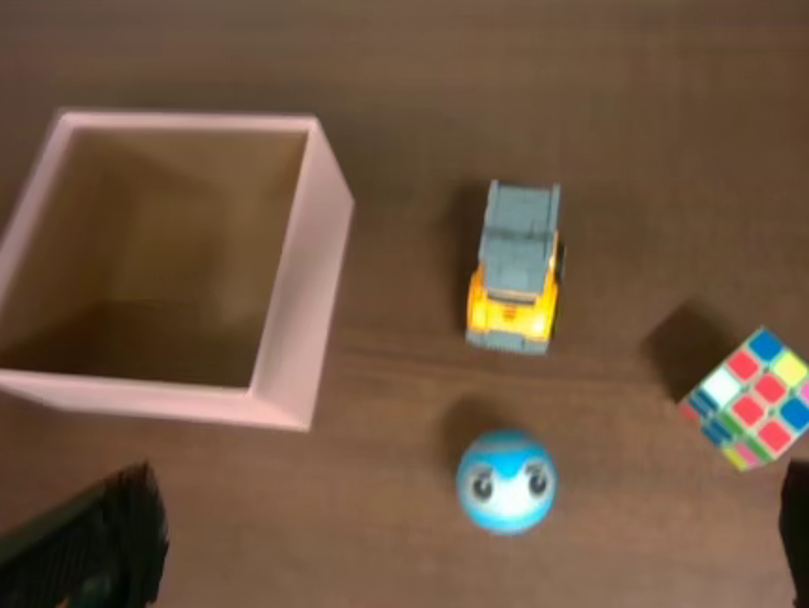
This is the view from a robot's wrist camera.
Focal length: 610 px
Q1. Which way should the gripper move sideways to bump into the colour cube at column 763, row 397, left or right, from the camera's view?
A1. right

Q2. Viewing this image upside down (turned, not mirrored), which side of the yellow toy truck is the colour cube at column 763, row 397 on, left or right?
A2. left

